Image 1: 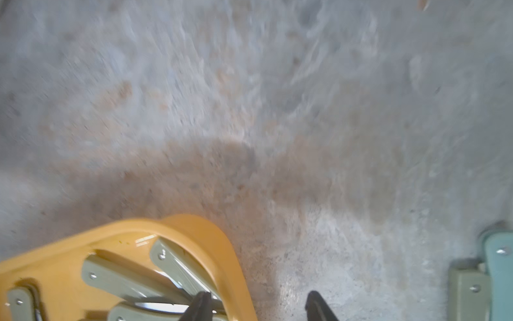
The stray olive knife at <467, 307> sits 13.9cm from the camera.
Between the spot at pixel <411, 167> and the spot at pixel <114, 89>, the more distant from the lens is the spot at pixel <114, 89>.
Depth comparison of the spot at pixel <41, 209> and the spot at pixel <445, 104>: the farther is the spot at pixel <41, 209>.
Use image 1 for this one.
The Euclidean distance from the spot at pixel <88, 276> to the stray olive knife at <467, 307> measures 26.9cm.
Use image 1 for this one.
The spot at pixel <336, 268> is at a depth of 16.1cm.
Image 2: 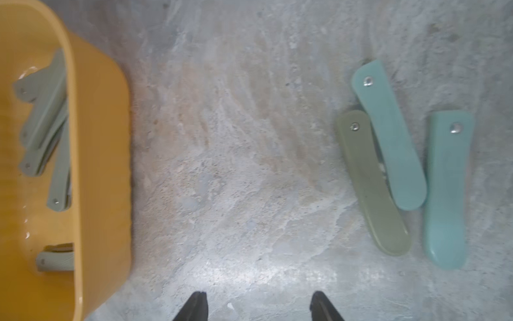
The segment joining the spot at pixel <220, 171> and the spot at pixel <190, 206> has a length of 4.4cm.
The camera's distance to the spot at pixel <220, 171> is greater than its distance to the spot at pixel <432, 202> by 4.9cm.
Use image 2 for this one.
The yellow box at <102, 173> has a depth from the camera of 17.4cm.
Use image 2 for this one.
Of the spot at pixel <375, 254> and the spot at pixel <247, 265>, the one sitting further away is the spot at pixel <247, 265>.
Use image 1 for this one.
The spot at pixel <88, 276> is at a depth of 16.1cm.
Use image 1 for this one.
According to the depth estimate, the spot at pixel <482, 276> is 13.9cm from the camera.
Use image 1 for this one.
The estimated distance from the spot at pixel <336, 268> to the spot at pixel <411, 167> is 8.7cm.
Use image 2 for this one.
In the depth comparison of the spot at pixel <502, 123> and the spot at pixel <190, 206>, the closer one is the spot at pixel <502, 123>.
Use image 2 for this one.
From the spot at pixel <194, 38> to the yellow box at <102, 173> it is 13.1cm.
